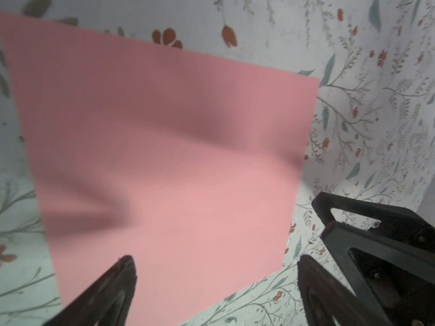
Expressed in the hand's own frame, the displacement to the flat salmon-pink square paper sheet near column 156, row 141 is 34 mm left, 50 mm up and 39 mm forward.
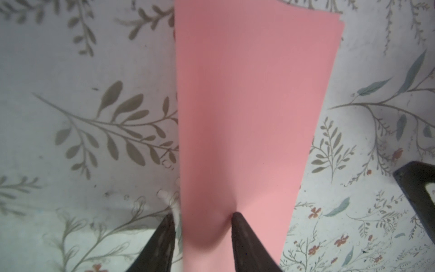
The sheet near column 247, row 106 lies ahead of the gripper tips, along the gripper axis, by 17 mm.
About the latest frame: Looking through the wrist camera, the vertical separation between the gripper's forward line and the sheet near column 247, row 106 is 64 mm up.
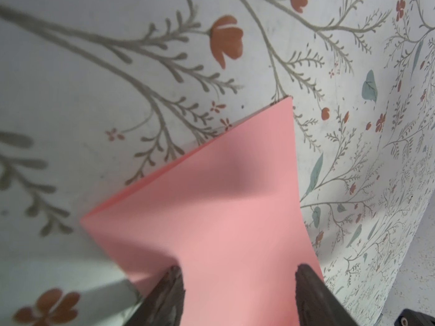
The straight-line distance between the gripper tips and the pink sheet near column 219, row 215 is 28 mm.
